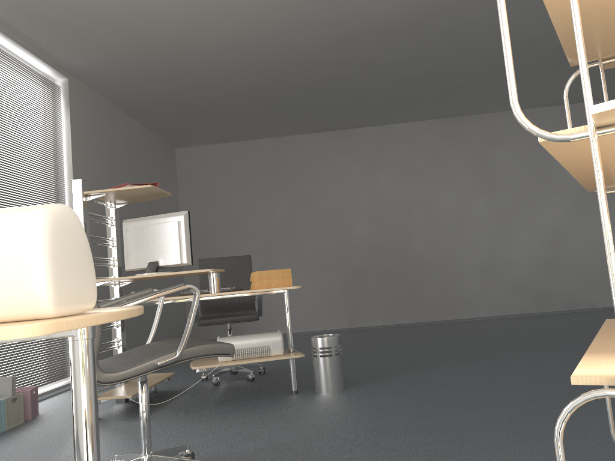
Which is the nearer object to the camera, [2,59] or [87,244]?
[87,244]

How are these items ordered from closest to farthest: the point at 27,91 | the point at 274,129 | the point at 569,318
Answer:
the point at 27,91, the point at 569,318, the point at 274,129

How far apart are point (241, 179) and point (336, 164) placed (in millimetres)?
1474

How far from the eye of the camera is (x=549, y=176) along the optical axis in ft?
25.3

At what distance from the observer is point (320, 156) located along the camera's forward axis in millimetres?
8054

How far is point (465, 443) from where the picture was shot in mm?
2290

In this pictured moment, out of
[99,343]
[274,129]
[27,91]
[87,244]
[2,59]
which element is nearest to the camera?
[87,244]

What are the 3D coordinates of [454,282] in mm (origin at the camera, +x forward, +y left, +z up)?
(7714, -2135, -752)

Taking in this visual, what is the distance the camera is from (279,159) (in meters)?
8.11

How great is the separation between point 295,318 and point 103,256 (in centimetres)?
319

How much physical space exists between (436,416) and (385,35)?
3.61m

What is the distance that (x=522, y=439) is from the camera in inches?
89.9

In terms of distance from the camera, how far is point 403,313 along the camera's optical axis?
774 centimetres

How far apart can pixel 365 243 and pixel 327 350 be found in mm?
4392

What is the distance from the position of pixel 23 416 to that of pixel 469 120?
676cm

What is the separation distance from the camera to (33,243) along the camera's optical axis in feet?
2.20

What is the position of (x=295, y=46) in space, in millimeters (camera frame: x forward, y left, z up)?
(5083, 112, 1757)

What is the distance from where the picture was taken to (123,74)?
5.37 meters

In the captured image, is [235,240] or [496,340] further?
[235,240]

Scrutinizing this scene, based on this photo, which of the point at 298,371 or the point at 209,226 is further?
the point at 209,226

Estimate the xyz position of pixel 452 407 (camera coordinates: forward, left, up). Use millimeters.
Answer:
(2903, -790, -967)

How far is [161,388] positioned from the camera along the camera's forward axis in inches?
170

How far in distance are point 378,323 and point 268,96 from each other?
360cm
